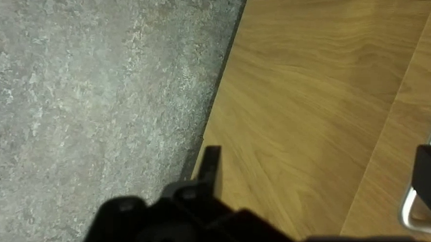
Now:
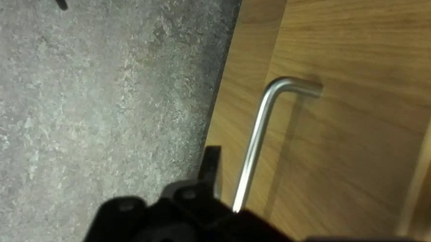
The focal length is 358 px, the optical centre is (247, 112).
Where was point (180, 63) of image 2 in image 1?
[191, 28]
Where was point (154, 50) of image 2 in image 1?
[164, 13]
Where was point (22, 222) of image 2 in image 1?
[23, 178]
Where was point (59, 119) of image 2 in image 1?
[64, 77]
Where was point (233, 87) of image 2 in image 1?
[243, 53]
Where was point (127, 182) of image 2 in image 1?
[130, 146]
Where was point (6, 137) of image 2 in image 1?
[10, 91]
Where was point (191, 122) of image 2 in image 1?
[198, 90]
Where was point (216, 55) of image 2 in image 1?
[228, 23]
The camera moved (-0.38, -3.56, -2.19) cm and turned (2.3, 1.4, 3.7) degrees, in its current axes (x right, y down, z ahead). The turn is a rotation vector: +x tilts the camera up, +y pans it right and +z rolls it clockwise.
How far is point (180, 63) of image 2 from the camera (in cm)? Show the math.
In image 1: (191, 28)
Lens distortion: small
Without the rotation = (191, 28) rotated by (-2.3, -1.4, -3.7) degrees = (178, 47)
Disparity in y = 47 - 63 = -16 px
Pixels from centre = 47 - 112 = -65 px
Depth = (focal length * move down - pixels from centre * move ahead) / disparity = (358 * (-3.56) - (-65) * (-2.19)) / (-16) = (-1274.48 - 142.35) / (-16) = -1416.83 / (-16) = 88.6 cm
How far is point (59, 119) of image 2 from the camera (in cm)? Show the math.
In image 1: (64, 77)
Lens distortion: small
Without the rotation = (64, 77) rotated by (-2.3, -1.4, -3.7) degrees = (52, 103)
Disparity in y = 103 - 119 = -16 px
Pixels from centre = 103 - 112 = -9 px
Depth = (focal length * move down - pixels from centre * move ahead) / disparity = (358 * (-3.56) - (-9) * (-2.19)) / (-16) = (-1274.48 - 19.71) / (-16) = -1294.19 / (-16) = 80.9 cm
